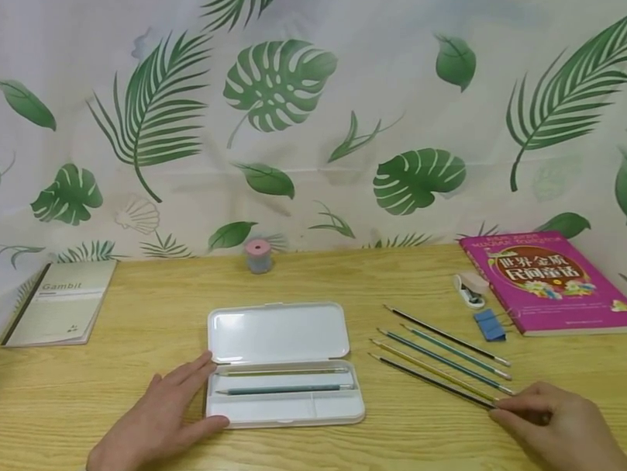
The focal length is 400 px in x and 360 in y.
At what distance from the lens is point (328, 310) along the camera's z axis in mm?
608

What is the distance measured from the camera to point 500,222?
0.795m

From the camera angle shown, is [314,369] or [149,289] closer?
[314,369]

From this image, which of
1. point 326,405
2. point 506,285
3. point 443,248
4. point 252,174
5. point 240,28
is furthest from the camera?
point 443,248

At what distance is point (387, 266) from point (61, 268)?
625 millimetres

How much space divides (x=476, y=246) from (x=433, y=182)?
182 mm

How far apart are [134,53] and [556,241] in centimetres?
76.8

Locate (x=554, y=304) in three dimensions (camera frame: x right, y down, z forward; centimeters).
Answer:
(35.3, 11.4, 68.1)

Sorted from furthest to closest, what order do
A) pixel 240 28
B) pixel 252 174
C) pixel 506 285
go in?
pixel 506 285 > pixel 252 174 > pixel 240 28

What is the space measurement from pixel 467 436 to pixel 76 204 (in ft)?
2.223

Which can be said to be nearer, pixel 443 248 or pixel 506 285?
pixel 506 285

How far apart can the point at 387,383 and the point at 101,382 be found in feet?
1.325

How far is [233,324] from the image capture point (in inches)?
22.88

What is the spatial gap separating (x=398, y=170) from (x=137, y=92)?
412mm

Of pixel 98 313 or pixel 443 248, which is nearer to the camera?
pixel 98 313

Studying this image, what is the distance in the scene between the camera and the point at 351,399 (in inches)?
21.20

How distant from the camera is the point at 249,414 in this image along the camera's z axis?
50.5cm

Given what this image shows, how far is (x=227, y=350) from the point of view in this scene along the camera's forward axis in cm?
56.8

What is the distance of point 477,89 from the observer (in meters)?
0.582

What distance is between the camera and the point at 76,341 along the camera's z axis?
0.586 metres

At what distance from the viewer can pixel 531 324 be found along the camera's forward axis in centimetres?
65.1

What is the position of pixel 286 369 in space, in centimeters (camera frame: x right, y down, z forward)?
(-3.9, 20.7, 56.6)

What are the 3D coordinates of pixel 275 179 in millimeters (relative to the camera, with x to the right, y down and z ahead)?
(-62, -100, 642)
